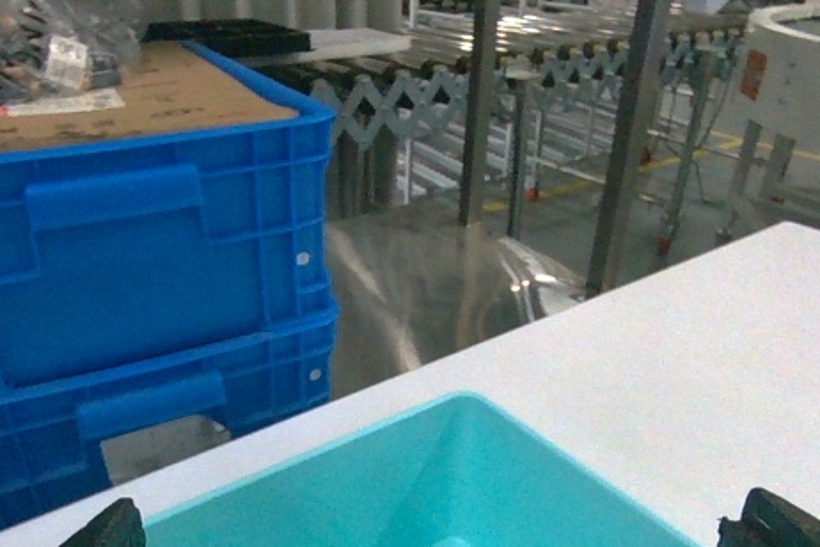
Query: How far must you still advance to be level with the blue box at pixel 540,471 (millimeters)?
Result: 194 mm along the approach axis.
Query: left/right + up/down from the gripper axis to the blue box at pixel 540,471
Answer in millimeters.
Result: Go 69 mm to the right and 158 mm down.
